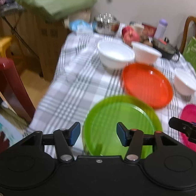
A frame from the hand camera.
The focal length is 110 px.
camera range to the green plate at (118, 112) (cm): 28.4
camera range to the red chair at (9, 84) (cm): 21.4
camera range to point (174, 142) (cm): 6.7
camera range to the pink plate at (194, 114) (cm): 30.4
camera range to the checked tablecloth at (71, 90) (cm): 30.9
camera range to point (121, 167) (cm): 5.2
